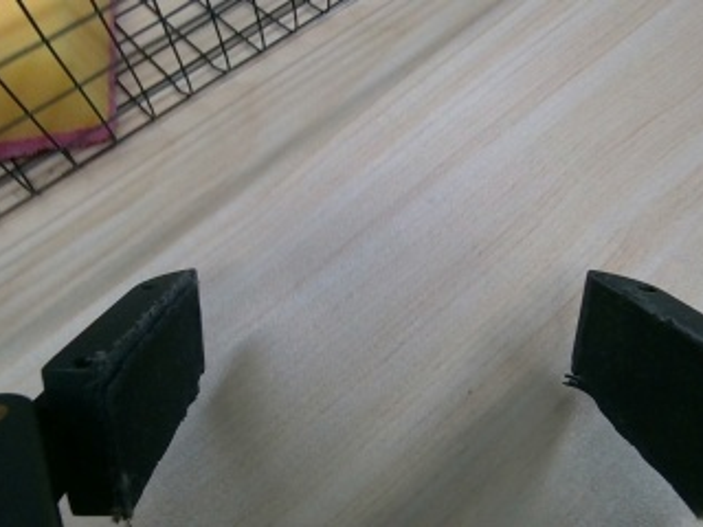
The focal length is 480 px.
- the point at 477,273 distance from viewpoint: 12.1 centimetres
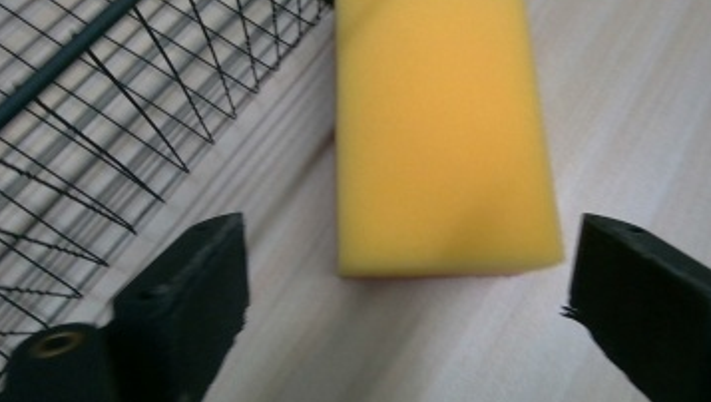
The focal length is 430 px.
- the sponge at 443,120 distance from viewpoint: 13.8 centimetres
